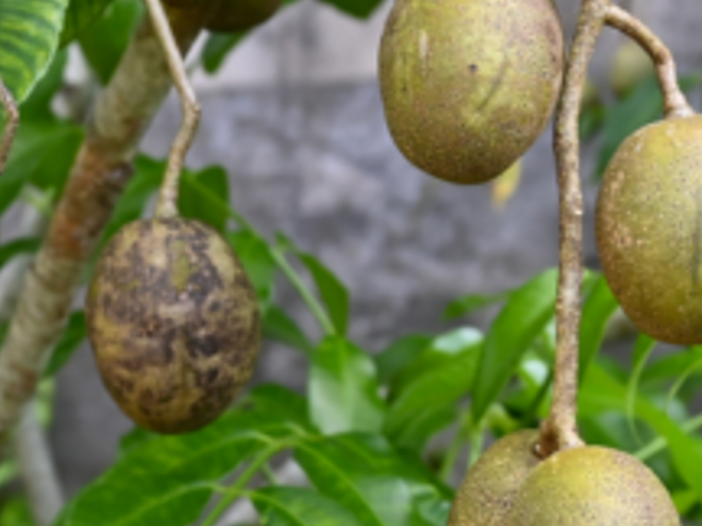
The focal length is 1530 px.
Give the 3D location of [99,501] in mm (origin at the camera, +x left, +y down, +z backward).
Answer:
(104, 98, -637)

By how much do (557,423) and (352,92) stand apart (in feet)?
6.19

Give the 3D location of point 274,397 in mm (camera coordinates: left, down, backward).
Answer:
(37, 65, -746)

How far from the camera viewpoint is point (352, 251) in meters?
2.28

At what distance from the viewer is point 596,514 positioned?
1.23 feet

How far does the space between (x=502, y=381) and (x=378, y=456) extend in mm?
63

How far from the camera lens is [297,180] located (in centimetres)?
228

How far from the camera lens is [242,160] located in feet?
7.49

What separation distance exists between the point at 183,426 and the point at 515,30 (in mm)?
192

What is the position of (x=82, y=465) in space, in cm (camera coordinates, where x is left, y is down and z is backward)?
(40, 30, -229)

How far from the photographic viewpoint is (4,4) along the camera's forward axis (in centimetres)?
51

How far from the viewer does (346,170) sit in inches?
89.7

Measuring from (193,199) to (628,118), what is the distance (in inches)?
23.8

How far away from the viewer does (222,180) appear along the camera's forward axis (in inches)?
34.7

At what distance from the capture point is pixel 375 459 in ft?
2.15

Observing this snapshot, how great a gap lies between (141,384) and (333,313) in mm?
381

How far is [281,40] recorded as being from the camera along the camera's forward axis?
2.26m
